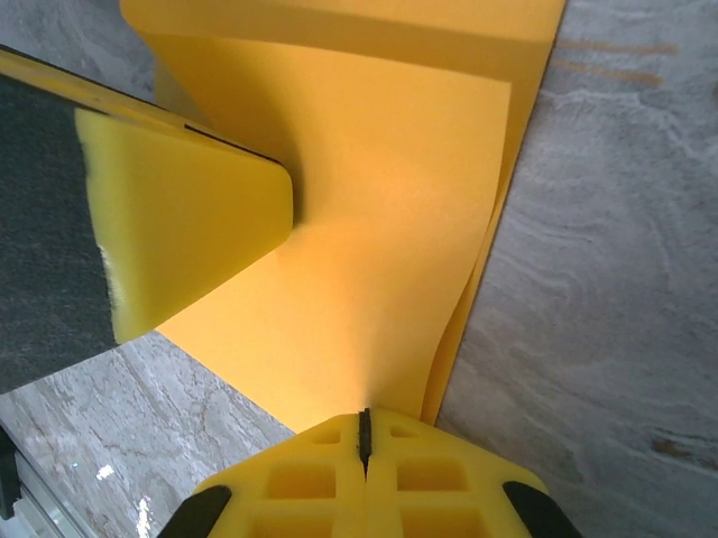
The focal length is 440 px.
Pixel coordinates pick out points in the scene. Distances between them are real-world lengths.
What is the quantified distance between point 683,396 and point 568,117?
42mm

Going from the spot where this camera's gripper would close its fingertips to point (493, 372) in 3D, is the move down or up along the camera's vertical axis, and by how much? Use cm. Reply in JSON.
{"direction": "up", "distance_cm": 1.7}

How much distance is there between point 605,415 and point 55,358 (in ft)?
0.280

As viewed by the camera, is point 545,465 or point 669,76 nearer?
point 669,76

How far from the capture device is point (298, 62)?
8.0 centimetres

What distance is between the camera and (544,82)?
0.203 feet

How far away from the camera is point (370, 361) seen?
89 millimetres

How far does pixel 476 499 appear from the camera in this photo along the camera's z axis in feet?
0.194

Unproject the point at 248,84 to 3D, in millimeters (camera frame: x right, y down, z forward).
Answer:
(-23, -37, 88)

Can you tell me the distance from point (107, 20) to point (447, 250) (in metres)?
0.115

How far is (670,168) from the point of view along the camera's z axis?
0.056m

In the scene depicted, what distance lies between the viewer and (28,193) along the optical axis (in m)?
0.058

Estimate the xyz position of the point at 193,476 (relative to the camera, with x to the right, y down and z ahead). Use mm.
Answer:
(-57, 71, 148)

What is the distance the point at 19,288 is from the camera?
6.2 centimetres

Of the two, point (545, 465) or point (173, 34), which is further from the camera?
point (173, 34)

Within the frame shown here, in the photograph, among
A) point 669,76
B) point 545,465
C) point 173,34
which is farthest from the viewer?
point 173,34

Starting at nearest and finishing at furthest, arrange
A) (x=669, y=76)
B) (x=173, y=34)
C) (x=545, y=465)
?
(x=669, y=76)
(x=545, y=465)
(x=173, y=34)

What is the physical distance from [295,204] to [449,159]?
0.113 ft

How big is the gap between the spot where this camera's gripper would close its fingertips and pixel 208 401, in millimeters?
61

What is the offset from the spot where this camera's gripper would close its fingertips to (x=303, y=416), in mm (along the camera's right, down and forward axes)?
(-15, 0, 13)

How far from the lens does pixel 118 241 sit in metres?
0.064

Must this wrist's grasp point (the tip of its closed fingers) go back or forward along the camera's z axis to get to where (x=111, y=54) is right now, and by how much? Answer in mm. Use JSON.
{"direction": "forward", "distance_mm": 27}

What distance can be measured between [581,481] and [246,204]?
0.074m

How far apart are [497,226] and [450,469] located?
0.131 ft

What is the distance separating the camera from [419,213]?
0.248ft

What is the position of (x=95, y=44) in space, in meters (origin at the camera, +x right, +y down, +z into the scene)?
(-0.075, -0.064, 0.124)

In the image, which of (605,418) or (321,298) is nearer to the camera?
(605,418)
